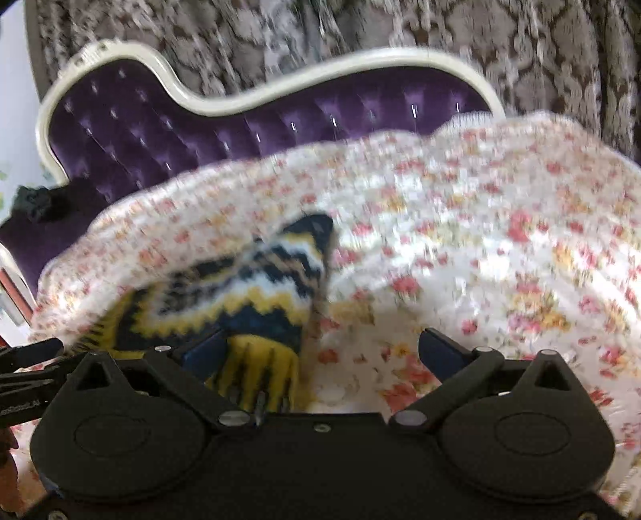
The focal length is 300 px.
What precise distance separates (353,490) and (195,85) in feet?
2.808

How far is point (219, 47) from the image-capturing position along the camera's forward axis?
606mm

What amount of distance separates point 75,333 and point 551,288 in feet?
1.592

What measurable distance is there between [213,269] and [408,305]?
0.171m

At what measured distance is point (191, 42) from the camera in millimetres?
543

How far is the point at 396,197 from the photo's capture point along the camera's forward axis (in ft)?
1.161

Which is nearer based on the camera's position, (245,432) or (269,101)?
(245,432)

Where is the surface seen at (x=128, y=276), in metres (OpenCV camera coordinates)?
(-0.264, 0.020, 0.341)

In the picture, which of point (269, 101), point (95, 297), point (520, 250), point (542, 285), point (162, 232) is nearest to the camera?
point (542, 285)

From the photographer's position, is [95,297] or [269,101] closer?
[95,297]

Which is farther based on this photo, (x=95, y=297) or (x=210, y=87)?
(x=210, y=87)

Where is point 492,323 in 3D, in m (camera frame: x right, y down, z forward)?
(0.120, 0.044, 0.187)

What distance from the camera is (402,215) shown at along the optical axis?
1.044ft

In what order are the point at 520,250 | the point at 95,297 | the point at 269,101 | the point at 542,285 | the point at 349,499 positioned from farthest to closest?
the point at 269,101 > the point at 95,297 > the point at 520,250 > the point at 542,285 > the point at 349,499

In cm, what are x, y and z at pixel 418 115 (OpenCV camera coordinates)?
(20.0, -31.1, 55.6)

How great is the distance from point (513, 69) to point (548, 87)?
0.110 meters

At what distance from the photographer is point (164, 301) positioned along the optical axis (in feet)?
0.744

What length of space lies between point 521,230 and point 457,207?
80 mm

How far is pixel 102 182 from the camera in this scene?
0.654m

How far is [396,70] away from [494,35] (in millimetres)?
247

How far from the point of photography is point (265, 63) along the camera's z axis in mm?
580

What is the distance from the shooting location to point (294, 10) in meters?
0.469

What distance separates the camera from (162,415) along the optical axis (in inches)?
2.03
